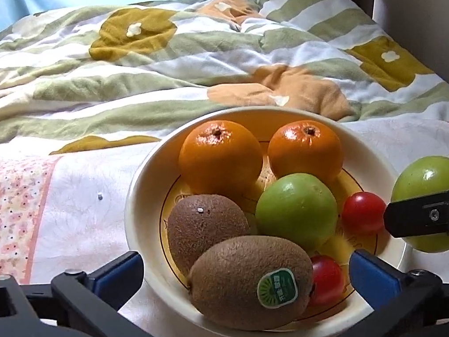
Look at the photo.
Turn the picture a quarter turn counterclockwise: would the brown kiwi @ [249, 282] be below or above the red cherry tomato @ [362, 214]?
below
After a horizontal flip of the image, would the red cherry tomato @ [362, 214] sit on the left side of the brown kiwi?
yes
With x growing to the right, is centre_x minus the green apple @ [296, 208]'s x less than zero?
yes
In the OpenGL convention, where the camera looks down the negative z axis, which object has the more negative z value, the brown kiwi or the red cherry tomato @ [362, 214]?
the red cherry tomato
